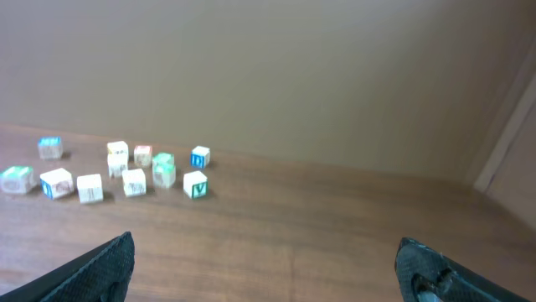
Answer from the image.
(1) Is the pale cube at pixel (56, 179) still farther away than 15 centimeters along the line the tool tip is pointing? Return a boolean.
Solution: true
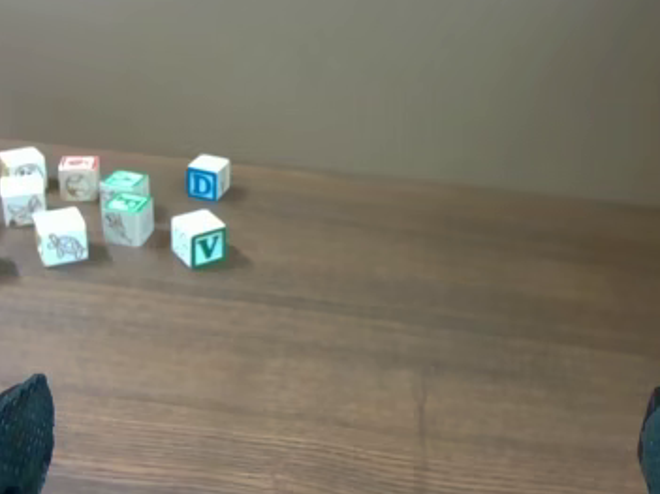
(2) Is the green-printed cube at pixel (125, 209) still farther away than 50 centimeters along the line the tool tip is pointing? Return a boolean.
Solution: false
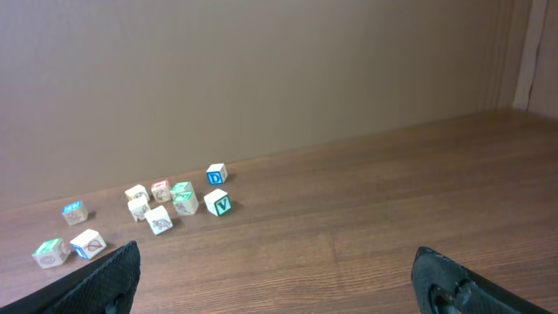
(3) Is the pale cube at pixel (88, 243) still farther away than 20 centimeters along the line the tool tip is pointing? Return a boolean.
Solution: true
